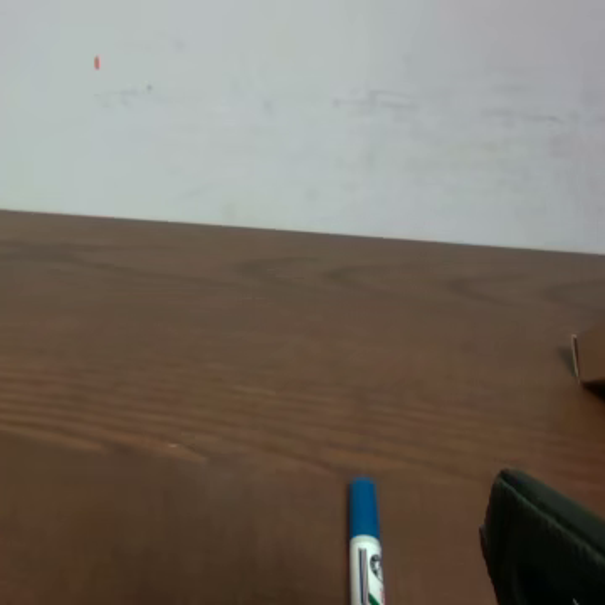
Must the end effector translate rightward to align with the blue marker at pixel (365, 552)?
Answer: Yes
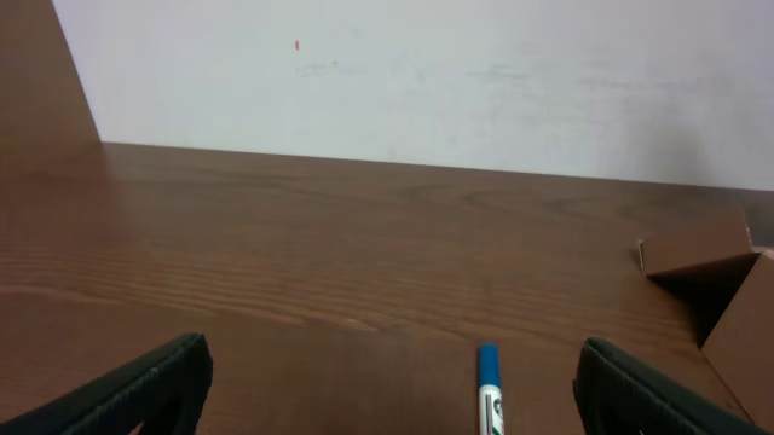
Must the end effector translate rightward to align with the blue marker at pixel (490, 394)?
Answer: Yes
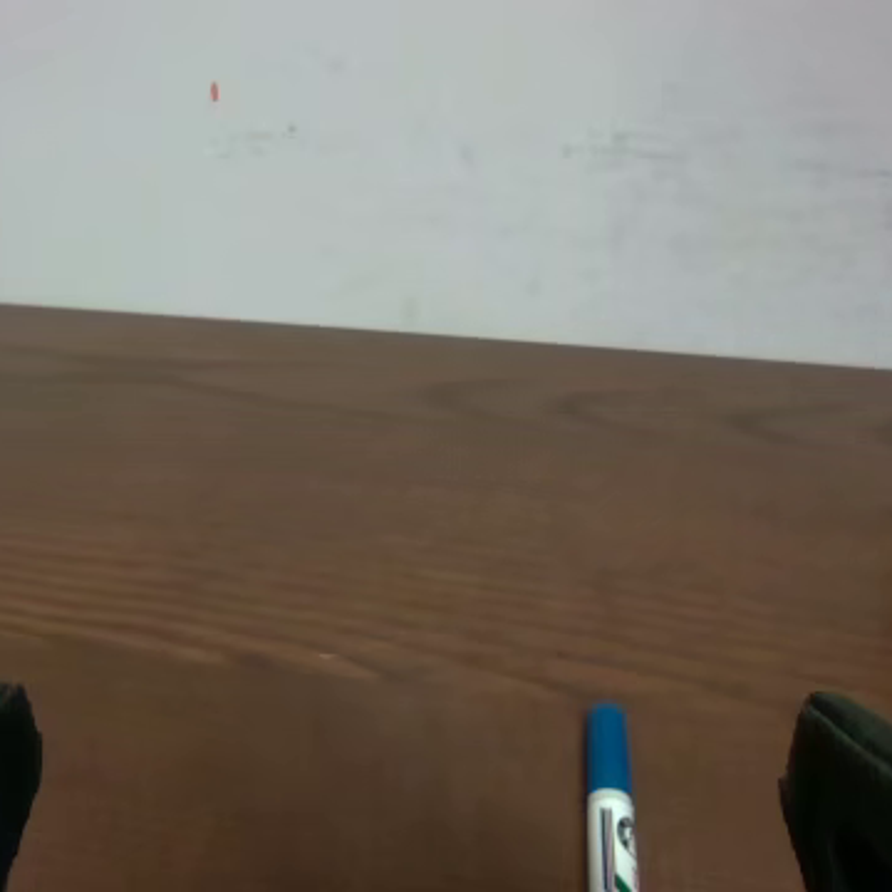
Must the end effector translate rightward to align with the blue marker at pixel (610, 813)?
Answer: Yes
